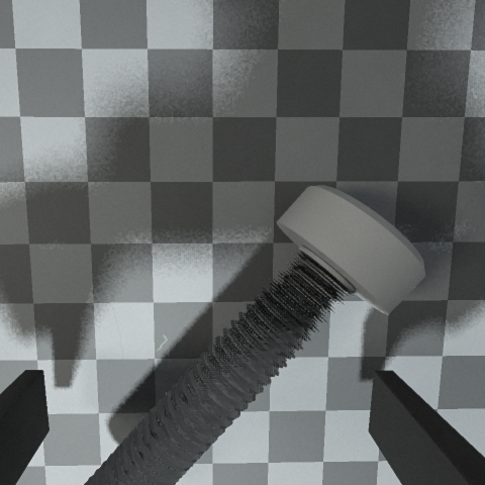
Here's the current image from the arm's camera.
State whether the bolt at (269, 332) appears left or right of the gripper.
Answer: right
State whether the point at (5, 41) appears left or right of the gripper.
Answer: left
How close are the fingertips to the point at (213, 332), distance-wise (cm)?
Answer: 2.2 cm
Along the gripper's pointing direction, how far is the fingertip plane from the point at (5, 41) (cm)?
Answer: 1.9 cm
